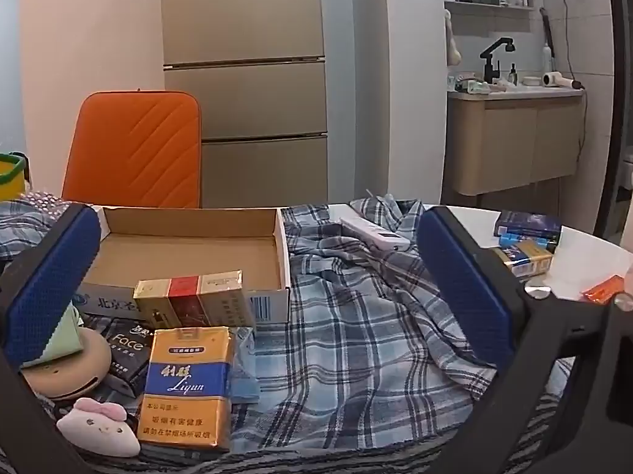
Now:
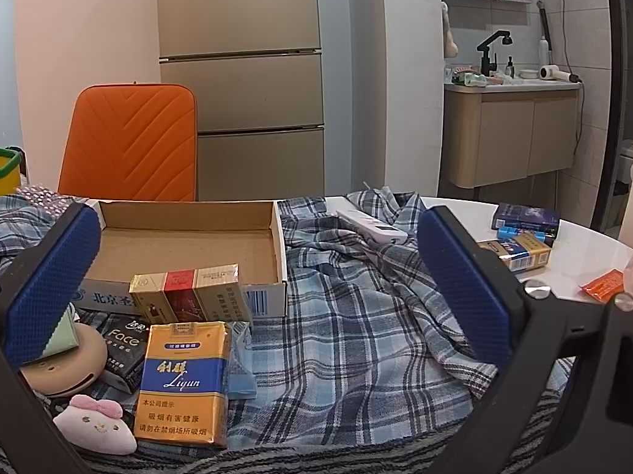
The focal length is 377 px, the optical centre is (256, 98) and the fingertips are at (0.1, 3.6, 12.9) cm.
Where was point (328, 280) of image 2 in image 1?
[331, 286]
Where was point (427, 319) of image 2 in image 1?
[429, 325]
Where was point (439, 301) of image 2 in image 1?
[441, 307]
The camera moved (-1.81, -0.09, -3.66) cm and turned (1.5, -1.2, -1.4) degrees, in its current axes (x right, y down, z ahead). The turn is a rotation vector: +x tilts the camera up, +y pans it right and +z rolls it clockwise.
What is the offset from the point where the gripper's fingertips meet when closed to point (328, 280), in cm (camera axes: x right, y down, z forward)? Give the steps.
In image 1: (331, 286)
Lens distortion: large, but it has little effect on this depth
With the camera's turn undone = (331, 286) rotated by (-1.5, 1.2, 1.4) degrees = (335, 301)
Parallax in y = 301 - 280 = 21 px
Pixels from centre = 301 - 98 = 203 px
Depth = (focal length × move down - pixels from centre × move ahead) / parallax = (377 × (-0.09) - 203 × (-3.66)) / 21 = (-33.93 - (-742.98)) / 21 = 709.05 / 21 = 33.8 cm
Right of the camera ≈ 7.2 cm
Down from the camera ≈ 18.0 cm
Offset = (right, down, depth) - fingertips = (7.2, 18.0, 33.8) - (0.1, 3.6, 12.9) = (7.1, 14.4, 20.9) cm
Would the fingertips close on that exact spot? no
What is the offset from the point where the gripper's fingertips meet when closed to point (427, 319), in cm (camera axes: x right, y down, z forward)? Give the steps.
In image 1: (429, 325)
Lens distortion: too large to triangulate
Estimated depth ≈ 24.5 cm
Right of the camera ≈ 14.0 cm
Down from the camera ≈ 18.0 cm
Offset = (right, down, depth) - fingertips = (14.0, 18.0, 24.5) - (0.1, 3.6, 12.9) = (13.9, 14.4, 11.6) cm
Would the fingertips close on that exact spot? no
